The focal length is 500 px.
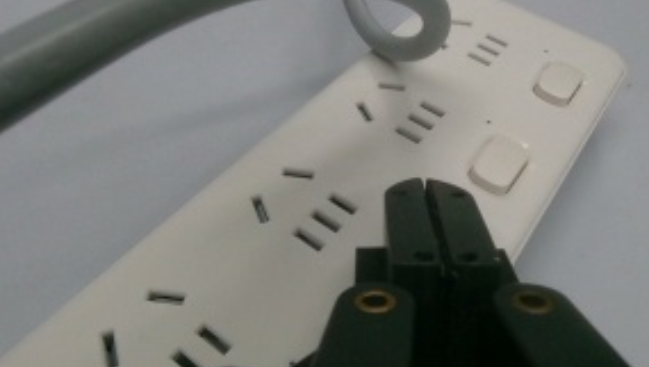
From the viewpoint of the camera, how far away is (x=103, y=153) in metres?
0.169

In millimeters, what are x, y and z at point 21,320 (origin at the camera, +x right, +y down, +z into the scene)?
(-78, 36, 135)

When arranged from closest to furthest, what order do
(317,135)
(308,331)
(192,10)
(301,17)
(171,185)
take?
(192,10)
(308,331)
(317,135)
(171,185)
(301,17)

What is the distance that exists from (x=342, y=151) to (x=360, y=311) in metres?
0.067

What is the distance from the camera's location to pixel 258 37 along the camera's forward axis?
0.677 ft

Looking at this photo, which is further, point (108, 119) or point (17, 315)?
point (108, 119)

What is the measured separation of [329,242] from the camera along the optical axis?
113mm

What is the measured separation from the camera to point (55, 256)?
146 mm

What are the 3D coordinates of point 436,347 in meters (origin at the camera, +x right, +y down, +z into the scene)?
(0.018, 0.026, 0.077)

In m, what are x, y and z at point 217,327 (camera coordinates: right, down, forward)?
(-0.021, 0.029, 0.101)

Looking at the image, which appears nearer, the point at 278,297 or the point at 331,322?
the point at 331,322

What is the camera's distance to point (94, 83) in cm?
19.0

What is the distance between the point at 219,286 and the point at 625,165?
0.144m

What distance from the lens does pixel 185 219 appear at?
4.64 inches

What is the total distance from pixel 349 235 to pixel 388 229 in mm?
30

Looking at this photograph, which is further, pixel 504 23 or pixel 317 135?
pixel 504 23

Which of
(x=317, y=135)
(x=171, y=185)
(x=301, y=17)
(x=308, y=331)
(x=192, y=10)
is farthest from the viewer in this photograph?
(x=301, y=17)

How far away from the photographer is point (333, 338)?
0.209ft

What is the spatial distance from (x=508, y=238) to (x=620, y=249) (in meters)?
0.060

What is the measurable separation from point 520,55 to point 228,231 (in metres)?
0.107

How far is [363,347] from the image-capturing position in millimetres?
61

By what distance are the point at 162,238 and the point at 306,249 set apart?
0.032 meters

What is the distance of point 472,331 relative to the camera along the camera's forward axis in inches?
2.96
